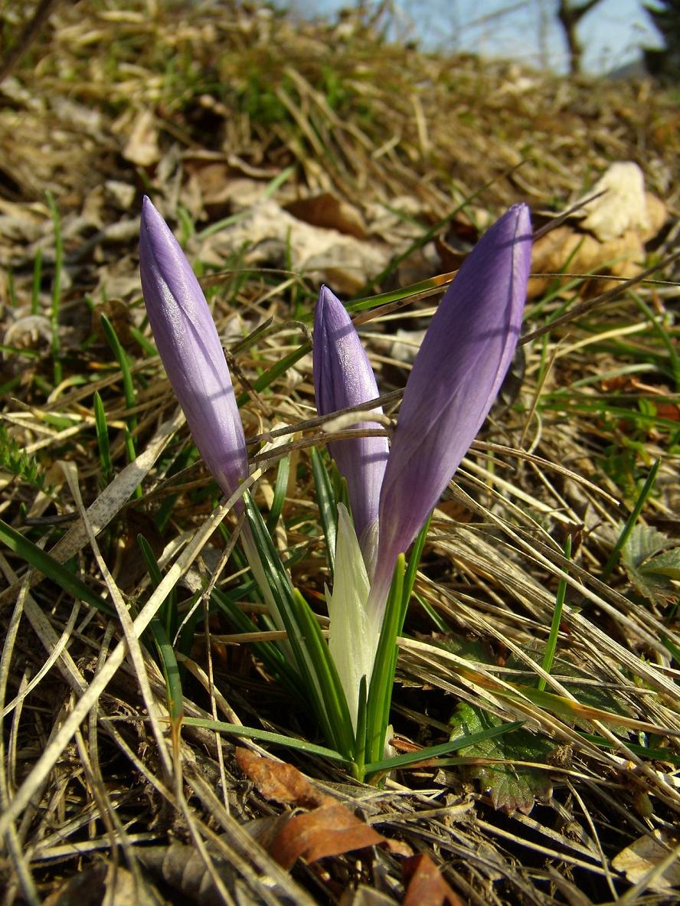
the crocus flower near <422, 419> estimated length	0.084 meters
the narrow green leaf near <303, 639> overall length	0.050 meters
the dry leaf fragment near <312, 823> span across	0.013 meters
measured depth of the dry leaf fragment near <312, 823>	0.166 meters
